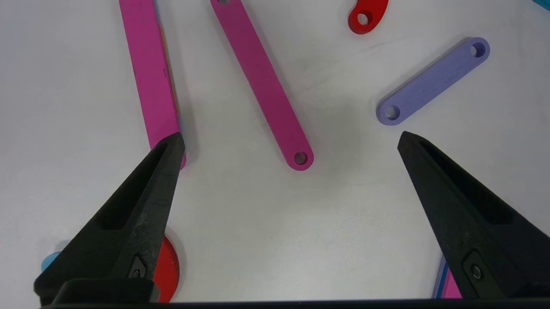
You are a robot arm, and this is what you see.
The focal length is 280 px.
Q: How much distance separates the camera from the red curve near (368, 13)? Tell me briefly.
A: Depth: 18.1 centimeters.
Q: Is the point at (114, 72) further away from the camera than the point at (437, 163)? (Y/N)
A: Y.
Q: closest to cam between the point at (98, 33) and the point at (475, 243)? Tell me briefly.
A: The point at (475, 243) sits closer.
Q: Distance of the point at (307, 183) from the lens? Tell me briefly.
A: I'd estimate 19.0 centimeters.
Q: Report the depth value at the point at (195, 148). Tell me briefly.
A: Approximately 18.5 centimeters.
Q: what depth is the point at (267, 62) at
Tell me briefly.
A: Around 17.7 centimeters.
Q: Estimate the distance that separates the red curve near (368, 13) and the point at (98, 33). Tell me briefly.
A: Looks like 17.7 centimeters.
